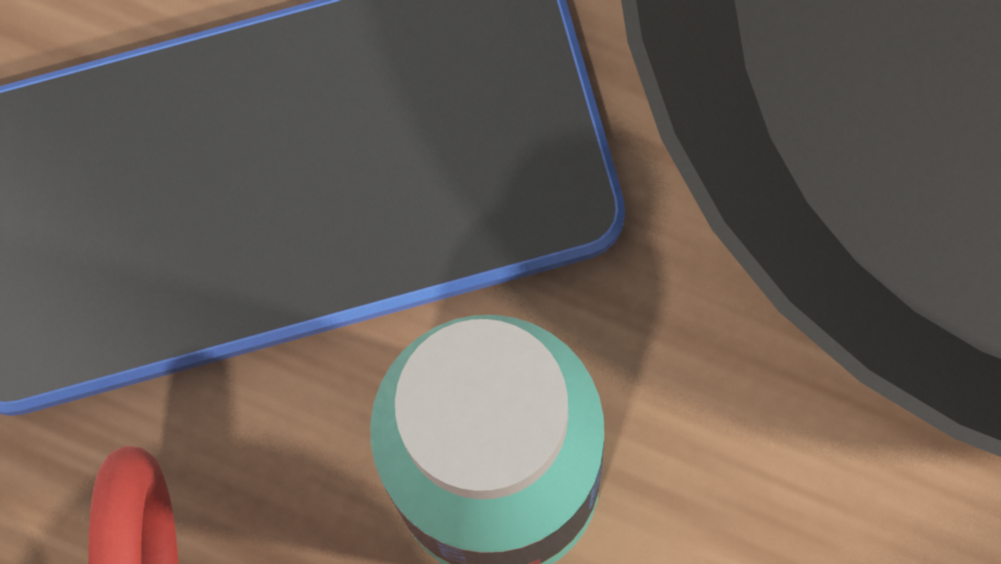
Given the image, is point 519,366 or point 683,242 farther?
point 683,242

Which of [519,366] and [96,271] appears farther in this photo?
[96,271]

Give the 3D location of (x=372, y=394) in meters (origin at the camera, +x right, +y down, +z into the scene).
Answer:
(-0.027, 0.024, 0.570)

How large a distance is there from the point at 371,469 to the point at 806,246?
0.337ft

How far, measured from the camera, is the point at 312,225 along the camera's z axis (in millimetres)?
569

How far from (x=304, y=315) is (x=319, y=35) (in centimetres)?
6.1

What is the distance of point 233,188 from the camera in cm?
57.1

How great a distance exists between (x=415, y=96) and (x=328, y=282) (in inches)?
1.74

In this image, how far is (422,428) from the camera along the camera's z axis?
1.520 feet

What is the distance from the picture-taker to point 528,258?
1.858 feet

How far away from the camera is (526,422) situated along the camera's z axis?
463mm

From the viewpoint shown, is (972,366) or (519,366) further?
(972,366)

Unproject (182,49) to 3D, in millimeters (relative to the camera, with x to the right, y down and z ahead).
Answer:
(-68, -50, 577)

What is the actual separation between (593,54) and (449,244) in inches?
2.13

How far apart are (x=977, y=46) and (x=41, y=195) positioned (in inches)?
8.01

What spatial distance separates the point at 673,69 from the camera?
1.786 feet

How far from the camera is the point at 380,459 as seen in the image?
49.1 centimetres

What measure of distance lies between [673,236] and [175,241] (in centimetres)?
10.6

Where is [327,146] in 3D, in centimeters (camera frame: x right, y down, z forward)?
(-3.7, -2.9, 57.2)

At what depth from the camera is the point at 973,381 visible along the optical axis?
545 millimetres

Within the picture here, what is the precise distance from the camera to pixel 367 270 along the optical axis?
1.860ft
